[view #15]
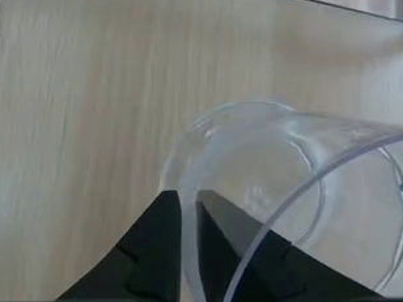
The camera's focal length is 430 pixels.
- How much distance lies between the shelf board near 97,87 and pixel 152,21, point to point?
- 1.5 inches
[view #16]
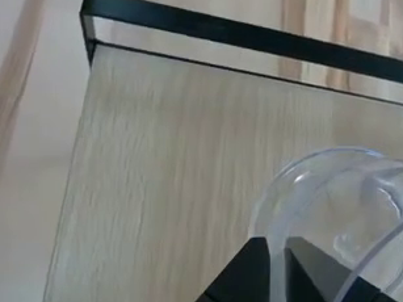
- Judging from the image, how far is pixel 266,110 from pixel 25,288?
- 8.4 inches
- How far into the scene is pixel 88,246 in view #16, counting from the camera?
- 6.9 inches
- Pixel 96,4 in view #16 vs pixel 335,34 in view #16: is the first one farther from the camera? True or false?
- false
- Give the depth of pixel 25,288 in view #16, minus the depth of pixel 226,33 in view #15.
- 4.6 inches
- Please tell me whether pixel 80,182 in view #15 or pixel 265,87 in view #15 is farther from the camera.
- pixel 265,87 in view #15
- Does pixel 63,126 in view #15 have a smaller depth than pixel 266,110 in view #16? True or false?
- true
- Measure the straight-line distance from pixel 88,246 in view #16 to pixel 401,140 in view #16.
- 6.2 inches
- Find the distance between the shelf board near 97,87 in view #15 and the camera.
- 6.5 inches
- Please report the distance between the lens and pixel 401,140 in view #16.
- 8.3 inches
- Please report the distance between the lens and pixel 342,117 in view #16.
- 8.2 inches
